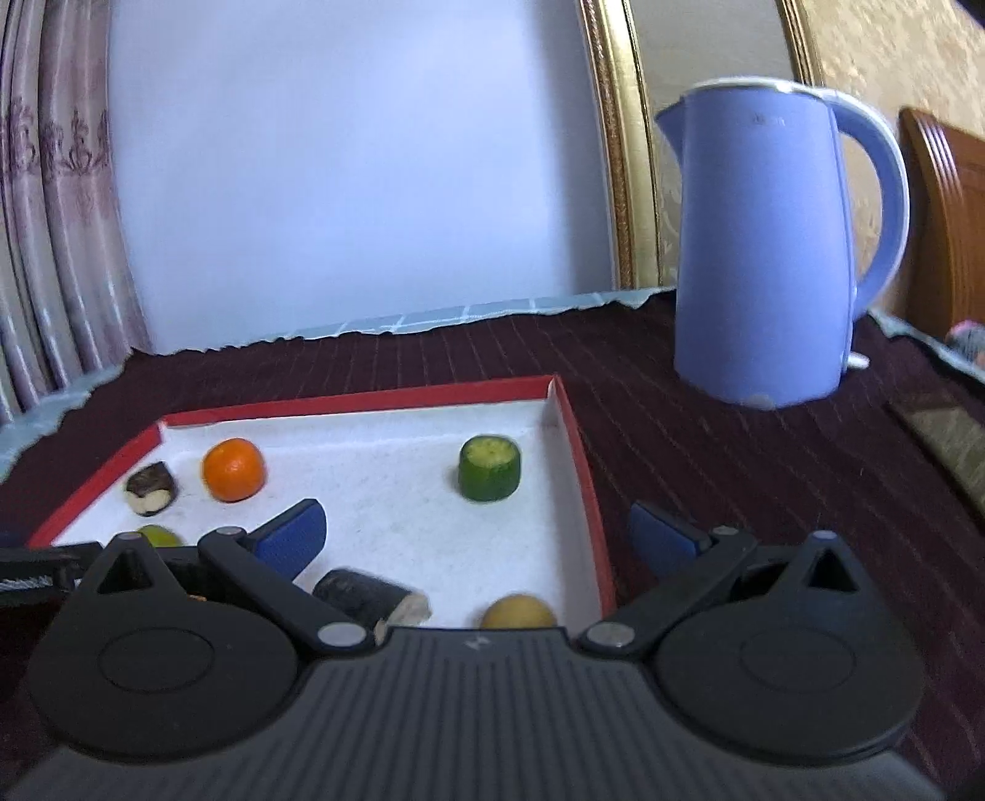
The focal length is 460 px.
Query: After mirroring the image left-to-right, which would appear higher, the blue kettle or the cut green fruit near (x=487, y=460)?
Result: The blue kettle.
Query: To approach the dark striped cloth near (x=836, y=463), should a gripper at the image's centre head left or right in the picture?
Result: Right.
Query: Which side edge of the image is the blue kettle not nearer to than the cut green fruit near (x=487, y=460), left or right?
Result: Left.
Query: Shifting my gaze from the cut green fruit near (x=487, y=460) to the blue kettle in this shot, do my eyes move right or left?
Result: Right.
